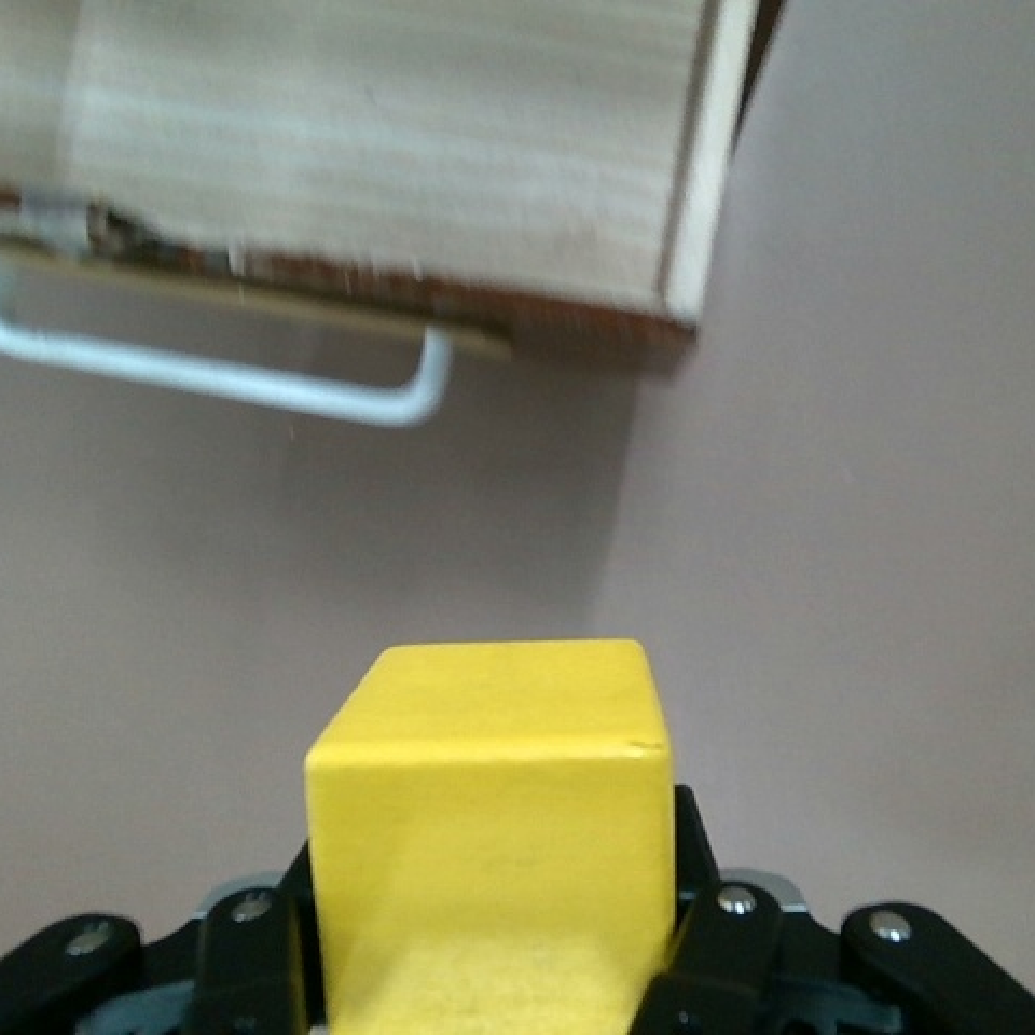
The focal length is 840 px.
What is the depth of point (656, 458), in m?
0.415
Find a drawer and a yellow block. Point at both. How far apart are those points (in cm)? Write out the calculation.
Drawer: at (501, 167), depth ≈ 29.7 cm
Yellow block: at (490, 809), depth ≈ 11.6 cm
Gap across the image ≈ 16.7 cm
Depth gap = 29.7 − 11.6 = 18.1 cm
Straight-line distance = √(gap across the image² + depth gap²) = √(16.7² + 18.1²) = 24.6 cm
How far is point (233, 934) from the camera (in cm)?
10.8
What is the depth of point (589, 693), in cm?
13.5
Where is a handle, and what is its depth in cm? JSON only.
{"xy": [408, 404], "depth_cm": 33.8}
